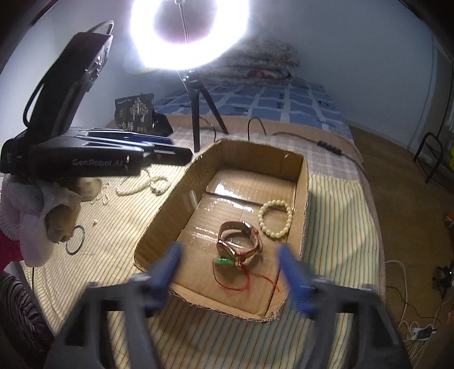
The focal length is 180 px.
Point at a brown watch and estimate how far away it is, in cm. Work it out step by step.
Pixel: (249, 231)
Opposite edges: (218, 252), (256, 228)
Span in pixels = √((256 − 218)² + (252 − 228)²) = 45 px
Physical span ≈ 6.0 cm
Distance = focal length × physical span ÷ span in pixels = 180 × 6.0 ÷ 45 = 24.0 cm
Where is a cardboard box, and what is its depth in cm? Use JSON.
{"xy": [234, 177], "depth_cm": 33.0}
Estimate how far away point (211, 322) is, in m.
0.175
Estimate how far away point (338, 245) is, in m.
0.224
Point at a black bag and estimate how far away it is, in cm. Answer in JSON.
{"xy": [136, 114], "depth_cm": 43.5}
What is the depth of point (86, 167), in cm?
7.7
